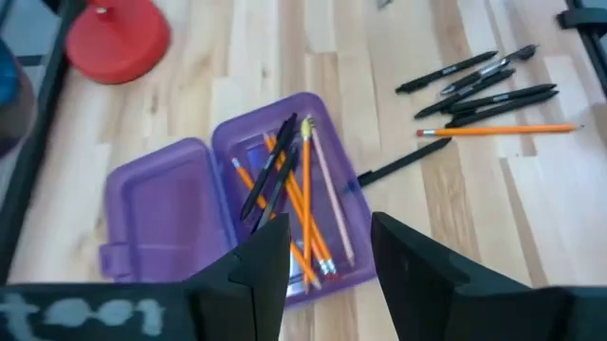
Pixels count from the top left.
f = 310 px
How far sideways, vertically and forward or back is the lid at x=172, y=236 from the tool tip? left by 166 millimetres, down by 135 millimetres, forward by 212 millimetres
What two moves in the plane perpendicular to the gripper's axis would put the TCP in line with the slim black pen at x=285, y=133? left by 35 millimetres, down by 25 millimetres
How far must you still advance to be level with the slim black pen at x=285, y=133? 268 millimetres
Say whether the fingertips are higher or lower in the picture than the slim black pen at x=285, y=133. lower
